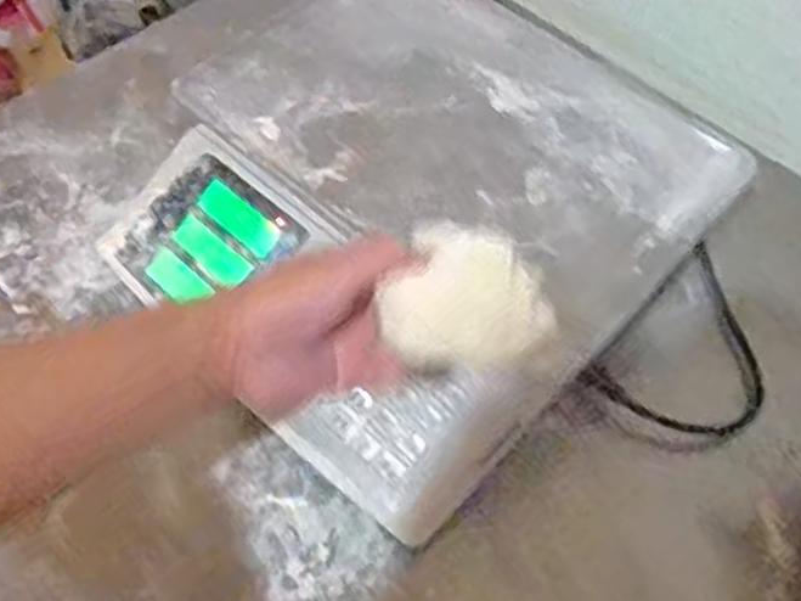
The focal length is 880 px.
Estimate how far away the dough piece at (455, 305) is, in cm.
39.7
